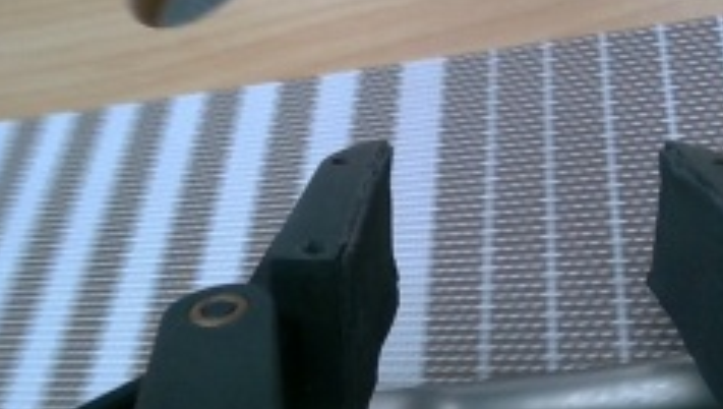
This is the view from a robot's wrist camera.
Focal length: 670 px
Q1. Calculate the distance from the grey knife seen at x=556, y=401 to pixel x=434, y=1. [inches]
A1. 4.1 in or so.

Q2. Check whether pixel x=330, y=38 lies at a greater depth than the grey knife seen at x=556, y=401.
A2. Yes.

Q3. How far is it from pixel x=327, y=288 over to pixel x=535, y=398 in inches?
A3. 2.3 in or so.

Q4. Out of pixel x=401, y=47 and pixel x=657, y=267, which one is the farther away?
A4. I'd go with pixel x=401, y=47.

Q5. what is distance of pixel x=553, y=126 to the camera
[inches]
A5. It's 5.5 in away.

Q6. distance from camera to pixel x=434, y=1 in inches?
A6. 6.7 in, roughly.

